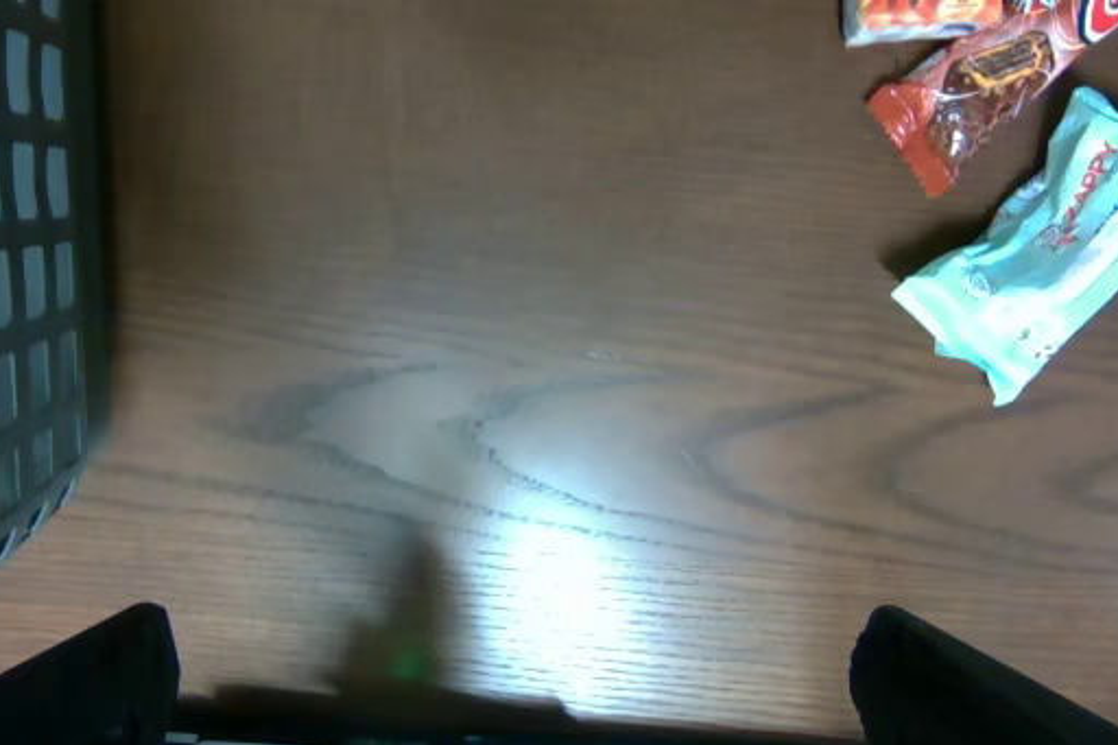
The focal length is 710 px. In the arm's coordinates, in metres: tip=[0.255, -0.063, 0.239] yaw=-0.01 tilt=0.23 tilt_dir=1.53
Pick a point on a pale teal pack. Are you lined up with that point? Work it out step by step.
Pale teal pack: at (1009, 296)
Where the gripper would land: (507, 345)
Gap right in the picture ≈ 0.208 m
Gap up in the picture ≈ 0.030 m
Picture right, in the arm's axes = (cos(yaw), sin(yaw)) = (cos(-0.01), sin(-0.01)) = (1.000, -0.010)
Picture up, in the arm's axes = (-sin(yaw), cos(yaw)) = (0.010, 1.000)
Move = gap right × picture right + gap up × picture up = 0.208 × (1.000, -0.010) + 0.030 × (0.010, 1.000) = (0.208, 0.028) m
Goal = tip + move = (0.255, -0.063) + (0.208, 0.028) = (0.463, -0.035) m
Distance to move = √(0.208² + 0.028²) = 0.210 m
Lined up (within 0.02 m)? 0.210 ≥ 0.02, so no
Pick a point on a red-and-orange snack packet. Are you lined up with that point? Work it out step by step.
Red-and-orange snack packet: at (940, 110)
Where the gripper would land: (507, 345)
Gap right in the picture ≈ 0.181 m
Gap up in the picture ≈ 0.106 m
Picture right, in the arm's axes = (cos(yaw), sin(yaw)) = (cos(-0.01), sin(-0.01)) = (1.000, -0.010)
Picture up, in the arm's axes = (-sin(yaw), cos(yaw)) = (0.010, 1.000)
Move = gap right × picture right + gap up × picture up = 0.181 × (1.000, -0.010) + 0.106 × (0.010, 1.000) = (0.182, 0.104) m
Goal = tip + move = (0.255, -0.063) + (0.182, 0.104) = (0.437, 0.041) m
Distance to move = √(0.182² + 0.104²) = 0.210 m
Lined up (within 0.02 m)? 0.210 ≥ 0.02, so no
